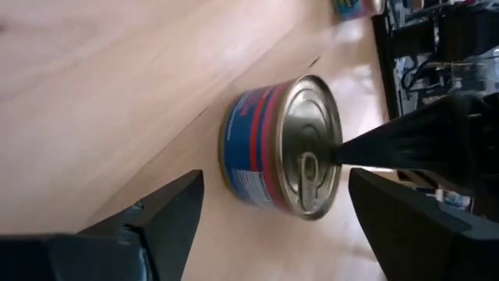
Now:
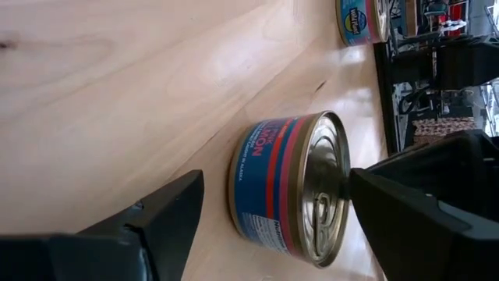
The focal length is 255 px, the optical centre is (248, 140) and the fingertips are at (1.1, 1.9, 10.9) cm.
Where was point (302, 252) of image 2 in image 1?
[287, 206]
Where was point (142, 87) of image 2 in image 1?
[129, 66]
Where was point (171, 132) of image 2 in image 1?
[159, 110]
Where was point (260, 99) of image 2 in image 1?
[248, 76]
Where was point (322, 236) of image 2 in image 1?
[308, 193]
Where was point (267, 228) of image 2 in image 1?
[253, 182]
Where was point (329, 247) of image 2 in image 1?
[319, 205]
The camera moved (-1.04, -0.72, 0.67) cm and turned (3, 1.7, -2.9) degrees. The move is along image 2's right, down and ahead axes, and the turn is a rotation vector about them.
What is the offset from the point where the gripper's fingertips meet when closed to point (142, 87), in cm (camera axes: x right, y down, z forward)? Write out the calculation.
Match in image 1: (129, 66)
Lens distortion: small
Corrected for the turn = (129, 66) rotated by (-3, -1.7, 2.9) degrees = (125, 73)
Shift in x = 125 - 142 = -17 px
Pixels from centre = 125 - 248 = -123 px
Depth = (focal length × move right - pixels from centre × move ahead) / shift = (255 × (-1.04) - (-123) × 0.67) / (-17) = (-265.2 - (-82.41)) / (-17) = -182.79 / (-17) = 10.8 cm
Right of the camera = (x - centre x) × depth / focal length = (142 - 248) × 10.8 / 255 = -4.5 cm
Down from the camera = (y - centre y) × depth / focal length = (87 - 140) × 10.8 / 255 = -2.2 cm
Offset = (right, down, depth) - fingertips = (-4.5, -2.2, 10.8) - (1.1, 1.9, 10.9) = (-5.6, -4.1, -0.1) cm
Between the fingers? no
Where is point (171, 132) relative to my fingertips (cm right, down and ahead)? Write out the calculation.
Match in image 1: (159, 110)
Lens distortion: small
Corrected for the turn = (159, 110) rotated by (-3, -1.7, 2.9) degrees = (152, 119)
Shift in x = 152 - 171 = -19 px
Pixels from centre = 152 - 248 = -96 px
Depth = (focal length × move right - pixels from centre × move ahead) / shift = (255 × (-1.04) - (-96) × 0.67) / (-19) = (-265.2 - (-64.32)) / (-19) = -200.88 / (-19) = 10.6 cm
Right of the camera = (x - centre x) × depth / focal length = (171 - 248) × 10.6 / 255 = -3.2 cm
Down from the camera = (y - centre y) × depth / focal length = (132 - 140) × 10.6 / 255 = -0.3 cm
Offset = (right, down, depth) - fingertips = (-3.2, -0.3, 10.6) - (1.1, 1.9, 10.9) = (-4.3, -2.2, -0.3) cm
Between the fingers? no
